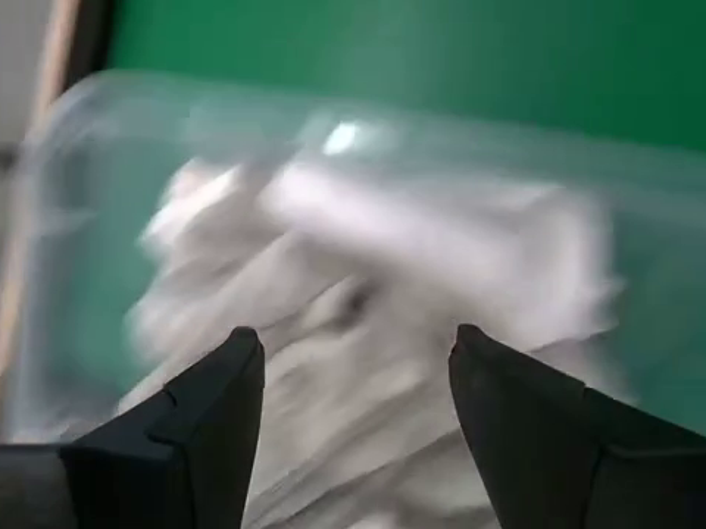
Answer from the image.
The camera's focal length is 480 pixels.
Prompt: Range to the spot at (194,503) (centimetres)? Digits only.
Response: 6.0

Prompt: What distance is the spot at (644,348) from the camera at (centimetres)? Digits only.
Response: 29.2

Prompt: depth from camera for the spot at (28,296)
I need it in centimetres. Digits only.
Response: 31.2

